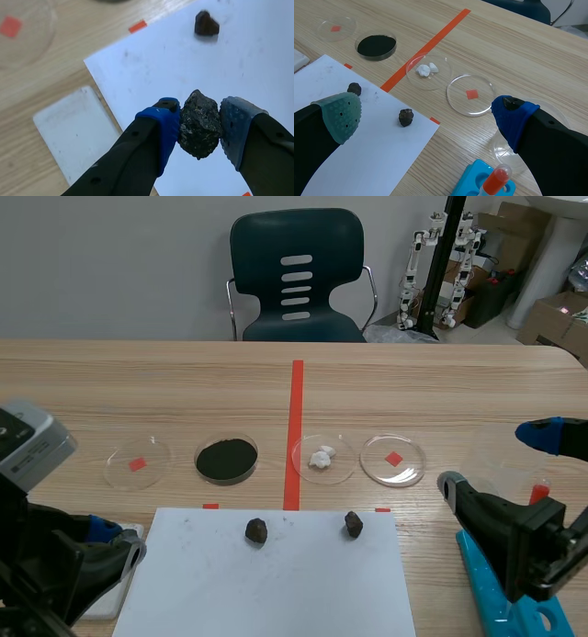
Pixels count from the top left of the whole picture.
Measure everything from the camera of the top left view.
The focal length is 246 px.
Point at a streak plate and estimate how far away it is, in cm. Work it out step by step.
Position in the image: (78, 133)
Opposite edges: (50, 150), (109, 117)
Apparent span = √((109 − 50)² + (150 − 117)²) = 68 px
Actual span ≈ 6.0 cm
Distance from the camera = focal length × actual span ÷ apparent span = 246 × 6.0 ÷ 68 = 21.7 cm
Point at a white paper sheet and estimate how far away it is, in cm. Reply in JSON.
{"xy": [276, 63], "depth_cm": 26.2}
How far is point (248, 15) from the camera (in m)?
0.268
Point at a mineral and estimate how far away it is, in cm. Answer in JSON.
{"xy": [199, 120], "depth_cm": 12.8}
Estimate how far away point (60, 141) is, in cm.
22.4
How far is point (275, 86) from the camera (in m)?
0.258
